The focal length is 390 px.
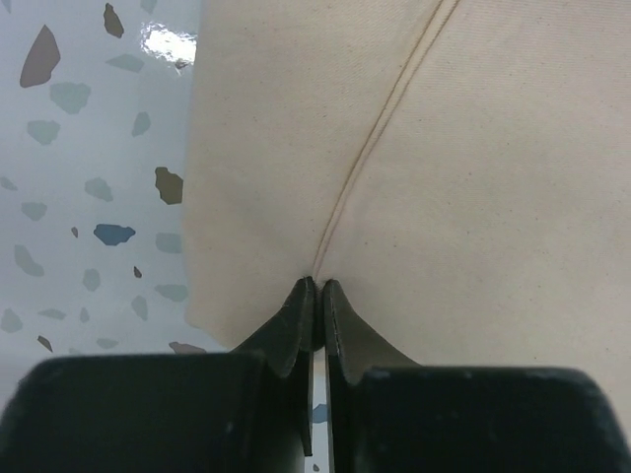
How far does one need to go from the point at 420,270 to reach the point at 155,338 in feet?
0.462

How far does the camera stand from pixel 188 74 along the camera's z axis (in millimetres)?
164

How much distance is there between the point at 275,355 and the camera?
7.8cm

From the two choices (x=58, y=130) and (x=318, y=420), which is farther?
(x=318, y=420)

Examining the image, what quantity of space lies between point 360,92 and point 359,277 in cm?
7.3

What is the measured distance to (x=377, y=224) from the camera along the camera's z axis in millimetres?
157

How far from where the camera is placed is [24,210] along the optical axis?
182mm

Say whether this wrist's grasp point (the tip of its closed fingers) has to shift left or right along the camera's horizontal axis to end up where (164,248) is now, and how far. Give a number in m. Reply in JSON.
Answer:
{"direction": "left", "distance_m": 0.076}

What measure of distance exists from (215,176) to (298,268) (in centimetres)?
5.1

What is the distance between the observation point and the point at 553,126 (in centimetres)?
14.2

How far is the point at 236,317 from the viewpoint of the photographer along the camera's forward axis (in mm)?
180

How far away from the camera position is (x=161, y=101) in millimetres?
167

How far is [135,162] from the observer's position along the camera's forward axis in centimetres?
17.5

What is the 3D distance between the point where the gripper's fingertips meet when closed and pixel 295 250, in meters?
0.022

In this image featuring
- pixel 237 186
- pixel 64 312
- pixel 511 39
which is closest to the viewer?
pixel 511 39

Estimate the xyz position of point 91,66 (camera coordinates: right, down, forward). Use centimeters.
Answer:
(-9.9, -7.5, 16.3)

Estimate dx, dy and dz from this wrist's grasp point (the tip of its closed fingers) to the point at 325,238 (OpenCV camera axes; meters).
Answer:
(0.002, -0.019, 0.009)

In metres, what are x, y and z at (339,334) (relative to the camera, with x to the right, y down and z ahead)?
(0.004, 0.022, 0.091)

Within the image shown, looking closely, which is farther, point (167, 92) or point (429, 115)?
point (167, 92)

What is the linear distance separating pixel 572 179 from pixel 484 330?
0.072m

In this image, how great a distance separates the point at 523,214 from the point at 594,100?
0.047 metres

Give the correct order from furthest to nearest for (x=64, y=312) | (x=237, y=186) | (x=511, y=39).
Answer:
(x=64, y=312)
(x=237, y=186)
(x=511, y=39)

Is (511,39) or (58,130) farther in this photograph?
(58,130)

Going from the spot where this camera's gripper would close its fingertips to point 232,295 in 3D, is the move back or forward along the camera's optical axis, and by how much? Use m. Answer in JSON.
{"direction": "forward", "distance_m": 0.027}

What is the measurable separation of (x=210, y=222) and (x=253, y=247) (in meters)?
0.022

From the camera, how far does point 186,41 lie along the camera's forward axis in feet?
0.524

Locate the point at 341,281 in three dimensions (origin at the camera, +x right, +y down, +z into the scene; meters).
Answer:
(0.008, 0.016, 0.165)
